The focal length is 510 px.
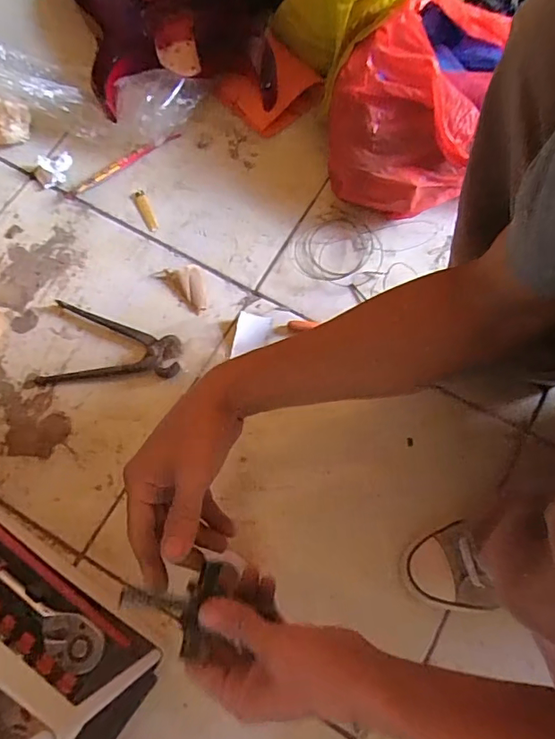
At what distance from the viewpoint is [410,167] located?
2.180 feet

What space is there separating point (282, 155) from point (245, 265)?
209 millimetres

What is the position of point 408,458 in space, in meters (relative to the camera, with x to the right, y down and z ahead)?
(0.174, 0.118, 0.678)

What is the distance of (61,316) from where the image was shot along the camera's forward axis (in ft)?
2.32

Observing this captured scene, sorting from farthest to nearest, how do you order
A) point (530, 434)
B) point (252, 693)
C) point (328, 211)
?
1. point (328, 211)
2. point (530, 434)
3. point (252, 693)

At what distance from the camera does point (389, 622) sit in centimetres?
59.0

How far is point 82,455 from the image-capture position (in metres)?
0.65

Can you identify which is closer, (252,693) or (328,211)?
(252,693)

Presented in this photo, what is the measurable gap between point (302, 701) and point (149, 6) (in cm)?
92.2

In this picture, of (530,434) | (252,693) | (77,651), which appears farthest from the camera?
(530,434)

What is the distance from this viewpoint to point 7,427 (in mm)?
668

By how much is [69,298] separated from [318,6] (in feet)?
1.68

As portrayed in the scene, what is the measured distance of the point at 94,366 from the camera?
0.68 metres

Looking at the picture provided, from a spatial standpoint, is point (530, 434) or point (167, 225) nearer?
point (530, 434)

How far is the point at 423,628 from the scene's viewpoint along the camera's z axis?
1.928 ft

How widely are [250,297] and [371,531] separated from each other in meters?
0.35

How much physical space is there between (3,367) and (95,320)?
137 millimetres

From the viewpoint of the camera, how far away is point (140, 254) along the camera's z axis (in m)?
0.75

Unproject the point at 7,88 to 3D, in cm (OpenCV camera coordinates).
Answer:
(-36.7, -38.2, 69.6)

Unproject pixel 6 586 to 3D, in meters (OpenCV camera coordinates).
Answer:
(-0.274, 0.220, 0.519)

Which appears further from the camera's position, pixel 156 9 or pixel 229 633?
pixel 156 9

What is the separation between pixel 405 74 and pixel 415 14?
63mm

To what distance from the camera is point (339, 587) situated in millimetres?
609
